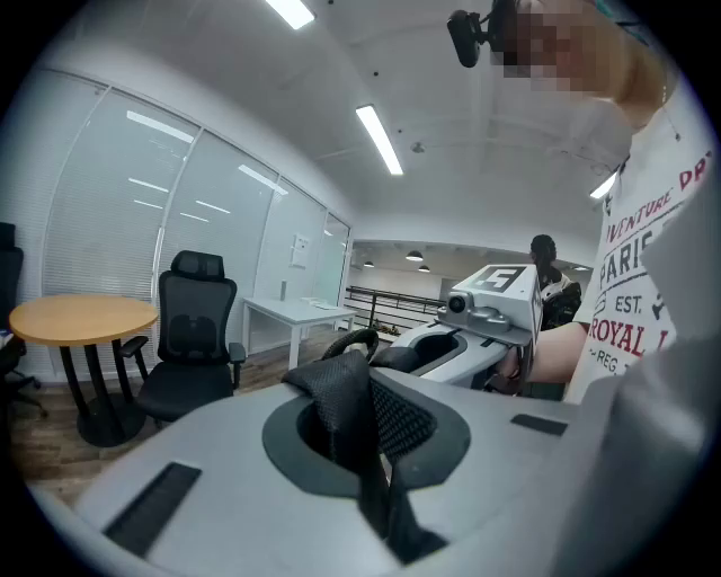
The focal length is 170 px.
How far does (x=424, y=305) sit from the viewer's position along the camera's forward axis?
4.137m

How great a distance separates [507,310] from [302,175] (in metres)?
2.840

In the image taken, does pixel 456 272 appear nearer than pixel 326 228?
No

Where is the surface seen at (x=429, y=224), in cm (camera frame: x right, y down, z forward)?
(132.1, -116.9, 301.9)

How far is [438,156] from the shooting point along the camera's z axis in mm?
2457

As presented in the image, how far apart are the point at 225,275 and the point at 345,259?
2432 millimetres

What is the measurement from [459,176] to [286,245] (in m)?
3.256

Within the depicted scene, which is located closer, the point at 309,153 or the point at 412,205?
the point at 309,153

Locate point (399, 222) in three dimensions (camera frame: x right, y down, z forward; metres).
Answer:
(0.784, -1.283, 3.279)

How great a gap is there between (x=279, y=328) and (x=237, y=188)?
1858 mm

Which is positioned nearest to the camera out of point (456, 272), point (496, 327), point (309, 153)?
point (496, 327)

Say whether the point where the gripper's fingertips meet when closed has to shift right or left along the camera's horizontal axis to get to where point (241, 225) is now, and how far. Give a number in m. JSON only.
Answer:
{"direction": "left", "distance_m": 1.320}

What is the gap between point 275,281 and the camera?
212.8 cm

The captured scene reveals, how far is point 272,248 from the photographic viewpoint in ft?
6.580

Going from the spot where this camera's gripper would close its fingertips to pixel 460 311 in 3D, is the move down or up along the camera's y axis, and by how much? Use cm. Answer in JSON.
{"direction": "up", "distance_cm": 2.4}

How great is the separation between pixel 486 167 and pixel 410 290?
3424mm

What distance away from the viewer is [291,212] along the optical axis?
2.179 meters

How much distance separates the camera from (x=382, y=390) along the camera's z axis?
0.084 meters

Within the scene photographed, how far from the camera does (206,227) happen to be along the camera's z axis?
1.265 meters

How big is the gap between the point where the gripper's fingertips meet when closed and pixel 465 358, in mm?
86

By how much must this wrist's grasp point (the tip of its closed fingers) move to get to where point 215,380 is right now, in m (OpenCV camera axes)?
(-0.846, 0.495, 0.622)

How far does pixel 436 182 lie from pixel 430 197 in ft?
1.104

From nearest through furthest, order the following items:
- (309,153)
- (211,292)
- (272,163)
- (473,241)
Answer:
(211,292), (272,163), (309,153), (473,241)

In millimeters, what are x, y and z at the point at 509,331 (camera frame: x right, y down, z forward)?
(156, 48, 141)

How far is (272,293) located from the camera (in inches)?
82.98

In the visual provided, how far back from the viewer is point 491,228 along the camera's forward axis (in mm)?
2509

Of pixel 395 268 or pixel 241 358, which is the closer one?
pixel 241 358
